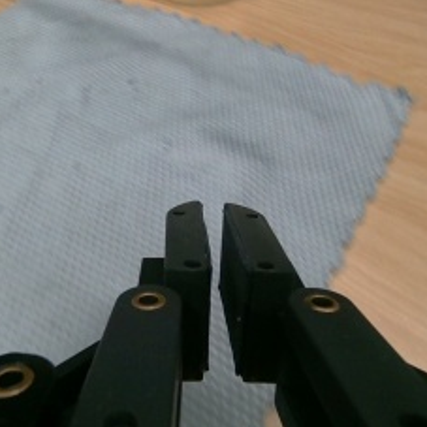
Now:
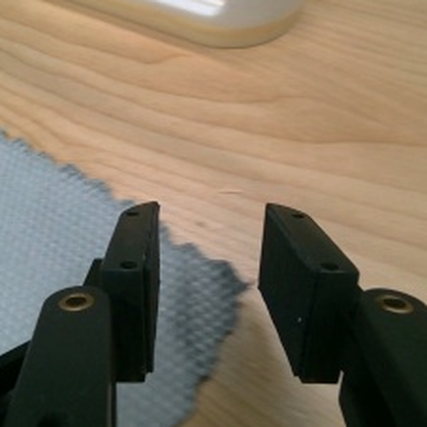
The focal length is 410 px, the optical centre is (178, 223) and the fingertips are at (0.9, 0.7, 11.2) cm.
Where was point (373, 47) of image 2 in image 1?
[295, 11]
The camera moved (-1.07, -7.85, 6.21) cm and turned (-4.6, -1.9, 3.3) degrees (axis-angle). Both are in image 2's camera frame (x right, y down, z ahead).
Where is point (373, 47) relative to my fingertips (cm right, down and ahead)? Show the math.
Same point in image 1: (295, 11)
Lens distortion: small
With the camera's turn undone = (295, 11) rotated by (4.6, 1.9, -3.3) degrees = (302, -42)
Shift in y = -42 - 47 = -89 px
Pixels from centre = -42 - 223 = -265 px
Depth = (focal length * move down - pixels from centre * move ahead) / shift = (410 * (-7.85) - (-265) * 6.21) / (-89) = (-3218.5 - (-1645.65)) / (-89) = -1572.85 / (-89) = 17.7 cm
Right of the camera = (x - centre x) * depth / focal length = (373 - 178) * 17.7 / 410 = 8.4 cm
Down from the camera = (y - centre y) * depth / focal length = (47 - 223) * 17.7 / 410 = -7.6 cm
Offset = (right, down, depth) - fingertips = (8.4, -7.6, 17.7) - (0.9, 0.7, 11.2) = (7.5, -8.3, 6.5) cm
Between the fingers? no
